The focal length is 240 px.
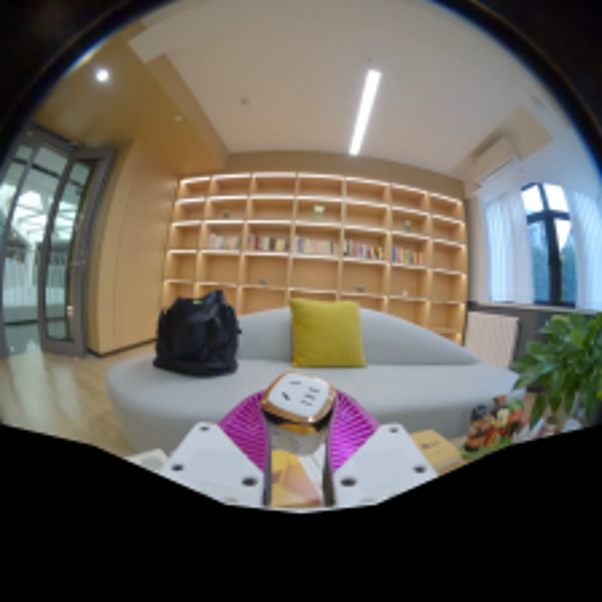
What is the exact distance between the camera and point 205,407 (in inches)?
24.92

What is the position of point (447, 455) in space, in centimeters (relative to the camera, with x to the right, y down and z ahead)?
(29.6, 31.5, 32.0)

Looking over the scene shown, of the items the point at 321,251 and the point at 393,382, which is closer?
the point at 393,382

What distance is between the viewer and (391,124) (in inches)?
68.34

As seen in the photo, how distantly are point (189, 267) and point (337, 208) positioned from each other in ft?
6.449

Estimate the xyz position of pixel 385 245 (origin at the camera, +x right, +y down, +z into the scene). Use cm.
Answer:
(99.1, -63.7, 259.7)

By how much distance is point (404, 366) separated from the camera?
1.218m

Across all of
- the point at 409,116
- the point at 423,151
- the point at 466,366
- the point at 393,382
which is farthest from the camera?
the point at 423,151

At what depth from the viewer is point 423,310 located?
8.604 ft

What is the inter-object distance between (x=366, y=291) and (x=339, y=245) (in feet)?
2.043

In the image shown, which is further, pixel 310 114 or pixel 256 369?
pixel 310 114

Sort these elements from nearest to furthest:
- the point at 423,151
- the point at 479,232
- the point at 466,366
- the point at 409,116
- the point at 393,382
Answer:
the point at 393,382 → the point at 466,366 → the point at 409,116 → the point at 423,151 → the point at 479,232

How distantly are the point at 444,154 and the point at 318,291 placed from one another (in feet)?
7.561

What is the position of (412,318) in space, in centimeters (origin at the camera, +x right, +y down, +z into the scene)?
(141.0, 23.3, 274.8)

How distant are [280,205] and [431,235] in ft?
6.138

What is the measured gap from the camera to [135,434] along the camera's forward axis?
21.77 inches

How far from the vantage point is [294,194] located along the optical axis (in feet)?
8.130

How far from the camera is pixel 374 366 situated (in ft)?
3.986

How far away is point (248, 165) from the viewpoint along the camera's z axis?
2462mm

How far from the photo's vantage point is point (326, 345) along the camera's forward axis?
3.840 feet

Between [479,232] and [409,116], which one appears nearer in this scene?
[409,116]

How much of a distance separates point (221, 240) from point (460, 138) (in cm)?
304.9

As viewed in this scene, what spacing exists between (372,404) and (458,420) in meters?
0.419
